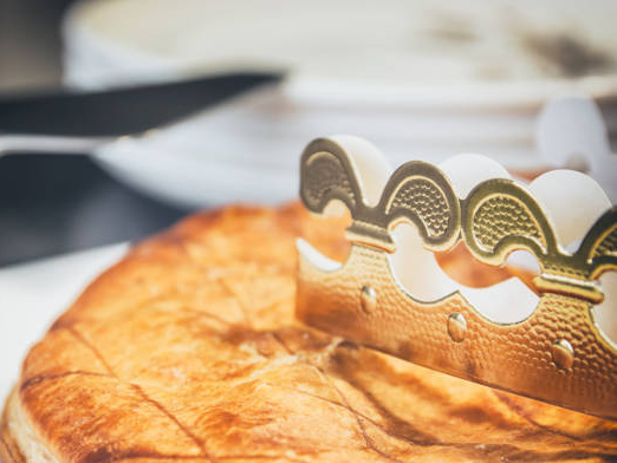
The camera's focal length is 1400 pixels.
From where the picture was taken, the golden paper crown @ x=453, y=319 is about 0.49 m away.
